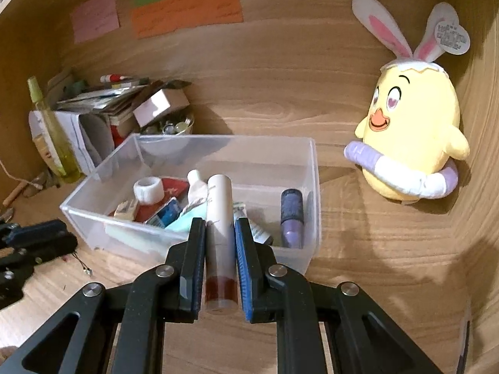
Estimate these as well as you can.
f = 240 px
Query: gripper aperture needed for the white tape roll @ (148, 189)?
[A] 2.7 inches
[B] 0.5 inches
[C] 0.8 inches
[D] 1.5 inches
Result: D
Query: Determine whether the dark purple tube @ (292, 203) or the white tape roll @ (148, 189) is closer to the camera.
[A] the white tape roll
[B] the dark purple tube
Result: B
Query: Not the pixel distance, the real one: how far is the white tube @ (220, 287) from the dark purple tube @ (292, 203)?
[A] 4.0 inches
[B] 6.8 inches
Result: B
